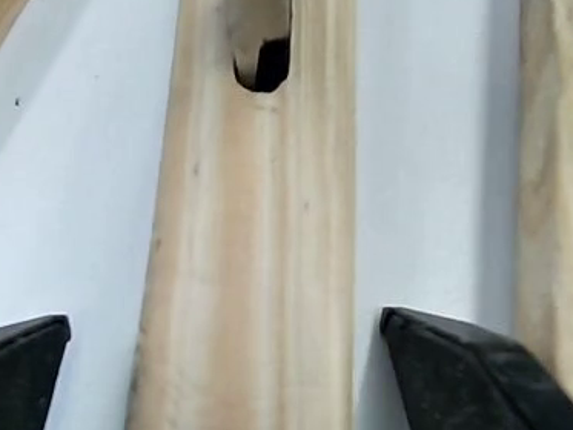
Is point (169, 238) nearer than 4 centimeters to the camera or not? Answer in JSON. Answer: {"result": false}
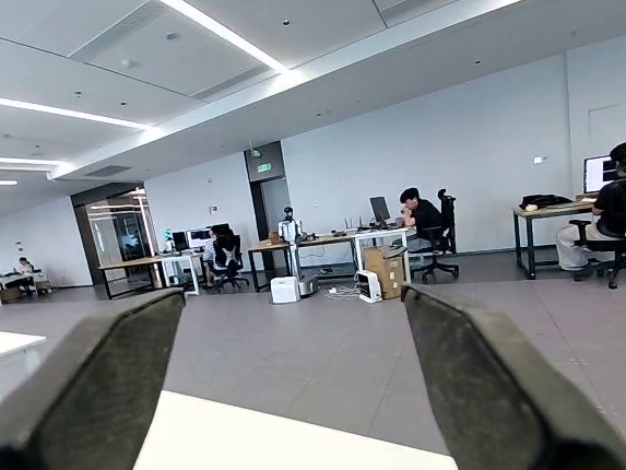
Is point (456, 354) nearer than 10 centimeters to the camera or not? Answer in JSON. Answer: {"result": true}
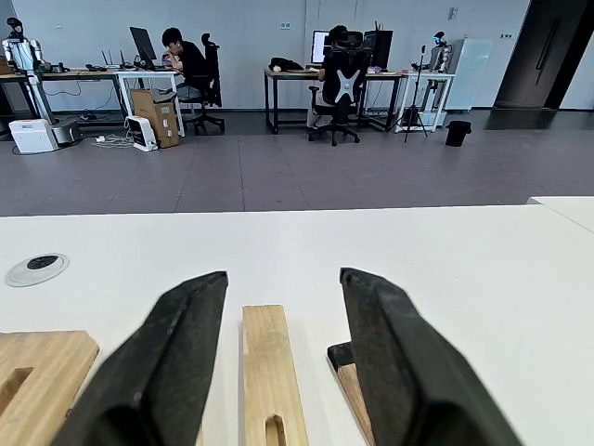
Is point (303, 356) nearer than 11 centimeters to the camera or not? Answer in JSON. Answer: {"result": false}
